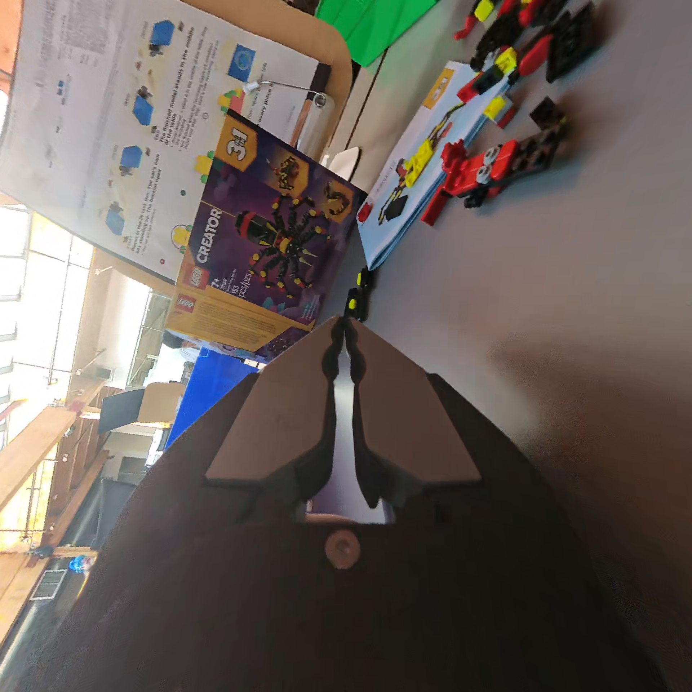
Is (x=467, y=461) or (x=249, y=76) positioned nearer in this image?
(x=467, y=461)

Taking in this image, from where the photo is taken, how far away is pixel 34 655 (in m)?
4.176

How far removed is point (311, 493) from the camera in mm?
76

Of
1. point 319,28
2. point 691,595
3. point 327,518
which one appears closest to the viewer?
point 691,595

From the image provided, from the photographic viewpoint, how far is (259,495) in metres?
0.062

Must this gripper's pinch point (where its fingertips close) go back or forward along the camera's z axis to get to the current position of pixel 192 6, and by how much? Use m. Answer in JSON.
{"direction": "forward", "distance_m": 0.158}

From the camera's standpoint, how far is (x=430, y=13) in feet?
0.978

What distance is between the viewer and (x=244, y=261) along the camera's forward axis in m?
0.280

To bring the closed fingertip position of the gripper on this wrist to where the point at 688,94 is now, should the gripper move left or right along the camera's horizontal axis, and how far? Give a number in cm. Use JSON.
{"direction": "right", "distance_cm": 10.0}

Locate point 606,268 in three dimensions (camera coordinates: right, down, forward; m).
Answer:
(0.080, -0.024, 0.090)

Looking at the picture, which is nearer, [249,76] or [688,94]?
[688,94]

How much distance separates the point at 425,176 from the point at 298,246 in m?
0.138

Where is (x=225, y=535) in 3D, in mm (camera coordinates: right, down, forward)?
(-22, 34, 52)

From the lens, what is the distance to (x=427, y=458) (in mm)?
69

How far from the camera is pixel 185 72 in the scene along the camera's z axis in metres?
0.323

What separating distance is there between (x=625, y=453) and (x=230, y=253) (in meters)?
0.292

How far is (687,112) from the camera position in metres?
0.083

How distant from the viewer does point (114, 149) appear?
352 mm

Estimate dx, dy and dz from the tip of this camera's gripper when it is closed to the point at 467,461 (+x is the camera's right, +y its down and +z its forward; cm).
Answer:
(2.9, 4.2, -8.4)

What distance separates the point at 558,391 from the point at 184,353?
220.9cm

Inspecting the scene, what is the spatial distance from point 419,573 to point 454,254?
0.144 m

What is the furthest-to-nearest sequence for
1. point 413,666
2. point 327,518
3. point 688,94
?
point 327,518 → point 688,94 → point 413,666

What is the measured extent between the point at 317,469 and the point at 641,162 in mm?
133

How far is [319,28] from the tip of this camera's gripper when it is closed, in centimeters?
34.8

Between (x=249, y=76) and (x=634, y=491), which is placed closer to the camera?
(x=634, y=491)

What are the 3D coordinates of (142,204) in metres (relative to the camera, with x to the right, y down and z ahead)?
(-0.250, -0.173, 0.356)

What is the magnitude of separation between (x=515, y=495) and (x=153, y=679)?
0.066m
